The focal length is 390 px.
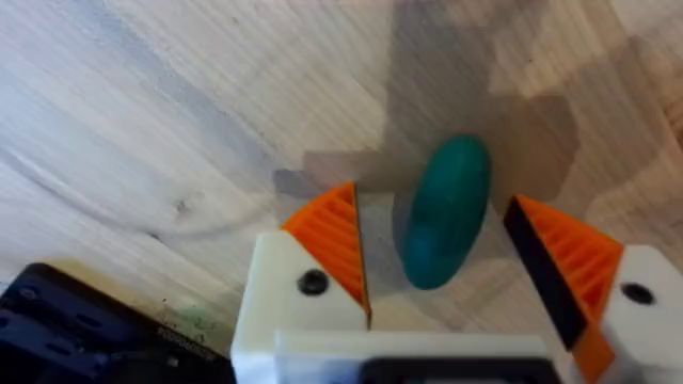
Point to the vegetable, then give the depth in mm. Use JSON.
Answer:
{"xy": [446, 209], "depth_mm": 168}

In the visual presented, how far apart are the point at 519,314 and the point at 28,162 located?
0.943ft

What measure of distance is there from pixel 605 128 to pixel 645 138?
21 mm

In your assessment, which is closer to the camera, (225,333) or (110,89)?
(110,89)

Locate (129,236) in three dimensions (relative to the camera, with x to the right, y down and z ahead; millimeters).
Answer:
(-113, 22, 211)

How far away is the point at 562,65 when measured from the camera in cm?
16.2

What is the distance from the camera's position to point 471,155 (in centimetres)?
16.3

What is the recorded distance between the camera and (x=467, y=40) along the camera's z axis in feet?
0.513

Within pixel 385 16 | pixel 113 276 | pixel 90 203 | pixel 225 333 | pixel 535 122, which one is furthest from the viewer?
pixel 225 333

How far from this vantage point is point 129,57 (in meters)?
0.159

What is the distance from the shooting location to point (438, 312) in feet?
0.815

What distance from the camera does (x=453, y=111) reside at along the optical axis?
0.173m

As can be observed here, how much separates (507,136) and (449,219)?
1.95 inches

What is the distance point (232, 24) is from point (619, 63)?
16.0 centimetres

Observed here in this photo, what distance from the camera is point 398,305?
0.802ft

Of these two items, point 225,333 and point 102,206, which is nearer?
point 102,206

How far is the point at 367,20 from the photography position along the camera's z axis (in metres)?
0.152

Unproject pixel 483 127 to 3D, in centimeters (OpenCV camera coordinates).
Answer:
(6.7, -3.1, 17.8)
